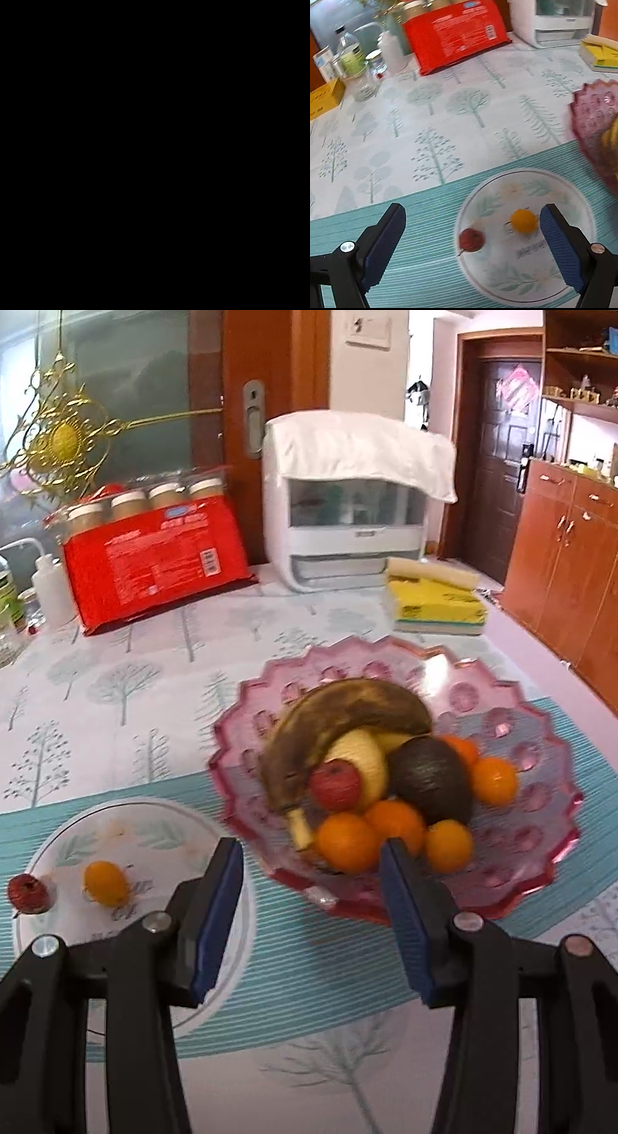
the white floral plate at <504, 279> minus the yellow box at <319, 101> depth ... -257 mm
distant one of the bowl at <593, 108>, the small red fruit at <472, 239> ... The bowl
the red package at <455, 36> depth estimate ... 456 mm
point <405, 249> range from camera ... 259 mm
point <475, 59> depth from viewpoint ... 517 mm
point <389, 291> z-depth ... 223 mm
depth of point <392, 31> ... 563 mm
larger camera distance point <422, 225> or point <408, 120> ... Point <408, 120>
